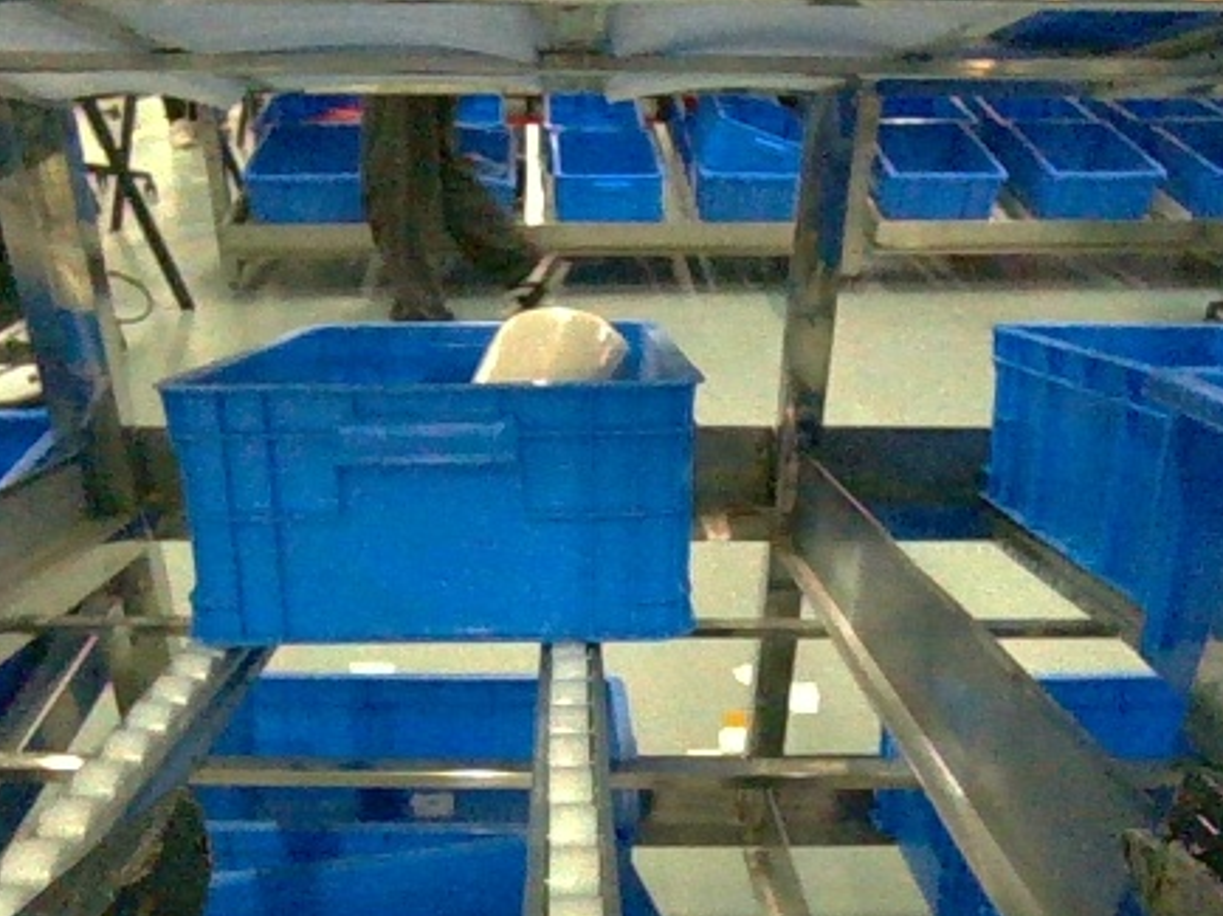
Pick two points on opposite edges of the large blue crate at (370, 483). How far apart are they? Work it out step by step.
True size: about 29.8 cm
Endpoints: (188, 486), (693, 479)
Apparent size = sqrt((693 - 188)^2 + (486 - 479)^2) = 505 px
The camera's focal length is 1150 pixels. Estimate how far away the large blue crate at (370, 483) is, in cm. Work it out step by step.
Depth = focal length * true size / apparent size = 1150 * 29.8 / 505 = 67.9 cm
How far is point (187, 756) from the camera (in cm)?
62.9
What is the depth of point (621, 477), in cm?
67.7
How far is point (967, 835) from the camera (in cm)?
59.0
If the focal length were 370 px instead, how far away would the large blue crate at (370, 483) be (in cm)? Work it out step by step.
Depth = focal length * true size / apparent size = 370 * 29.8 / 505 = 21.8 cm
